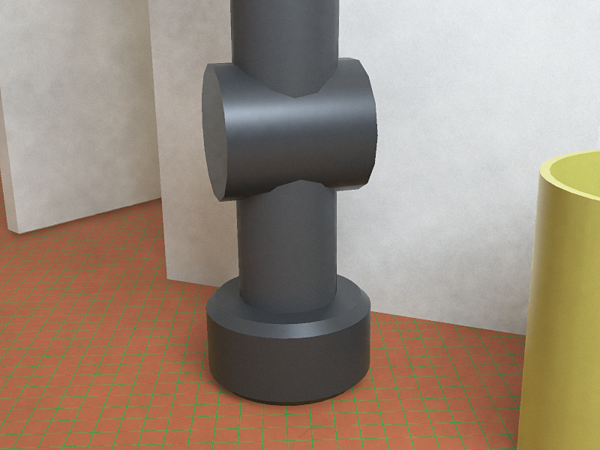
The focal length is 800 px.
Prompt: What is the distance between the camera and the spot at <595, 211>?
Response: 8.6 inches

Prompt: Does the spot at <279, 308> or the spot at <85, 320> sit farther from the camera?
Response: the spot at <85, 320>

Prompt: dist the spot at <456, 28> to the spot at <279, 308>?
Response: 5.6 inches

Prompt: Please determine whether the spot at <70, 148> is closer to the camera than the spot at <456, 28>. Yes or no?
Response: no

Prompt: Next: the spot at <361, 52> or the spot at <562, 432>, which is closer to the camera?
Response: the spot at <562, 432>

